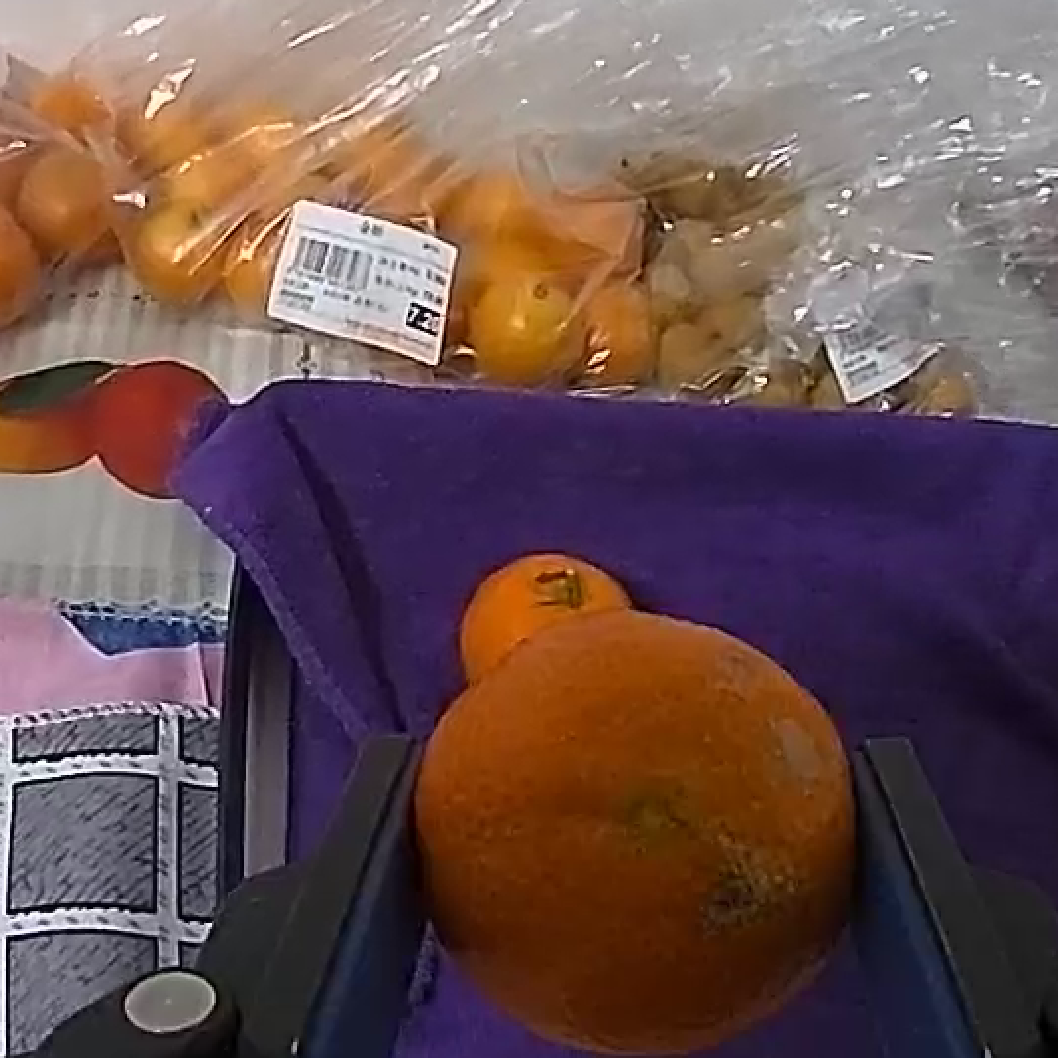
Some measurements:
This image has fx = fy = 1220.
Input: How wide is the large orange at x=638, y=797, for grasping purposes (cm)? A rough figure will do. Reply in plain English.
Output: From the image, the width of the large orange at x=638, y=797 is estimated at 4 centimetres.
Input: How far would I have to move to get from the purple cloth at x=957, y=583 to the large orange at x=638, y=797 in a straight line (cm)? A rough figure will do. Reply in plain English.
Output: The distance from the purple cloth at x=957, y=583 to the large orange at x=638, y=797 is 27 centimetres.
